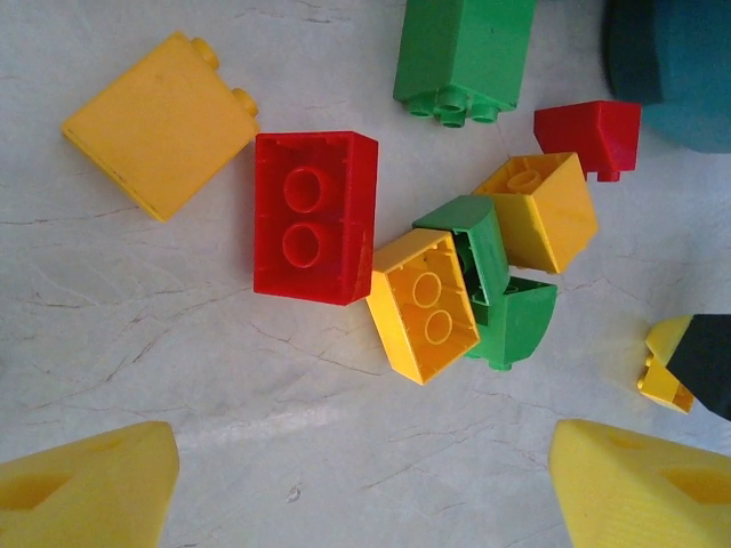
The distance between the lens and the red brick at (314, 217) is 13.0 centimeters.
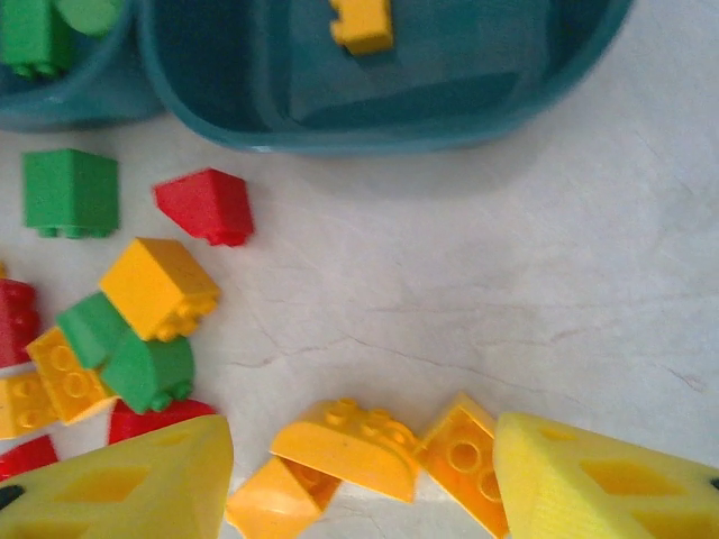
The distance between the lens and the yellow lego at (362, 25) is 18.9 centimeters.
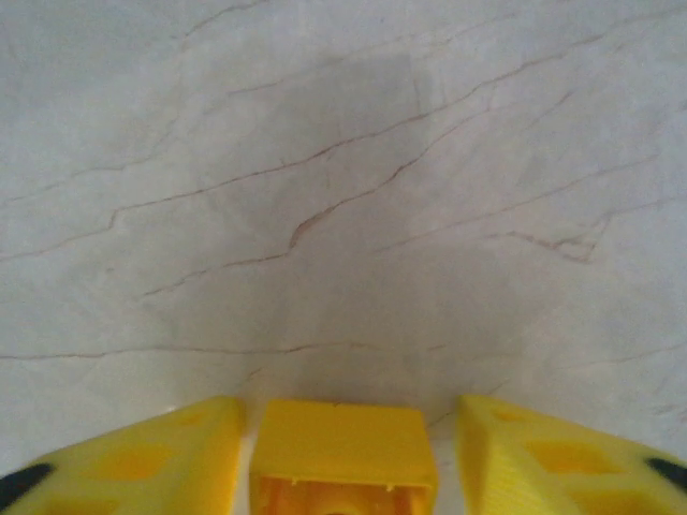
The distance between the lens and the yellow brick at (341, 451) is 7.4 centimeters.
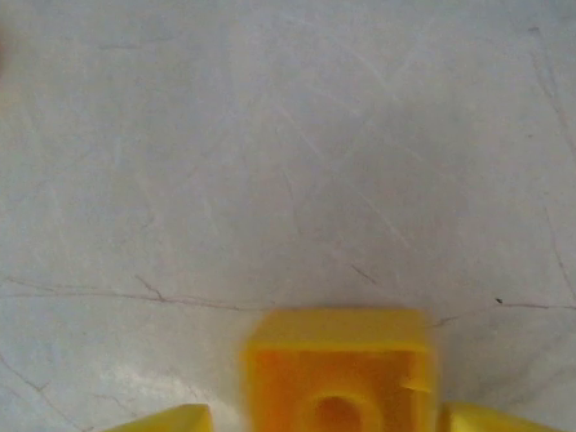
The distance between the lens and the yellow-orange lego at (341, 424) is 8.2 centimeters.
